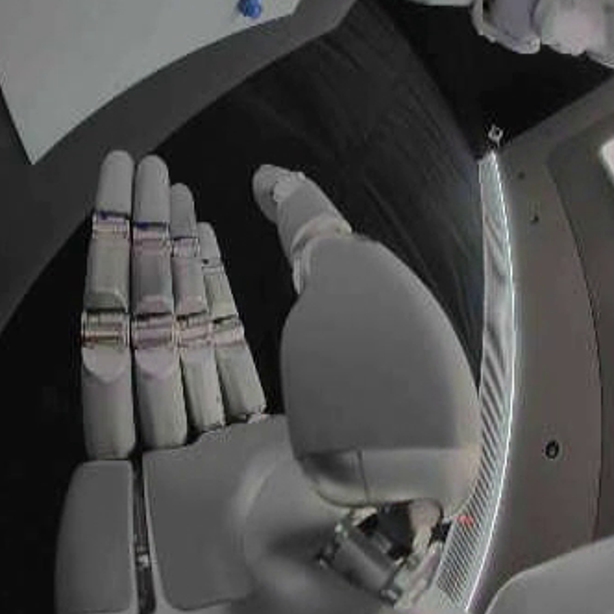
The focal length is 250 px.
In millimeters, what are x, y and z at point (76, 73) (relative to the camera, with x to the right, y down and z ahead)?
(-144, -119, 83)

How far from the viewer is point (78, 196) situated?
18.4cm

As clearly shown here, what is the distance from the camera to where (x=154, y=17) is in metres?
0.109

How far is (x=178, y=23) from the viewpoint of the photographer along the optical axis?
0.133 m

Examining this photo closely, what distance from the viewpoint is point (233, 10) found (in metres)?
0.178

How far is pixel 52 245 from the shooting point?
0.180 metres

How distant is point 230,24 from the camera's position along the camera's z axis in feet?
0.635

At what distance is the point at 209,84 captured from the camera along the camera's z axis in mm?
290

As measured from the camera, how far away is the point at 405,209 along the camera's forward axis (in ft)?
4.271

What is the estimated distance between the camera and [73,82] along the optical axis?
85 mm
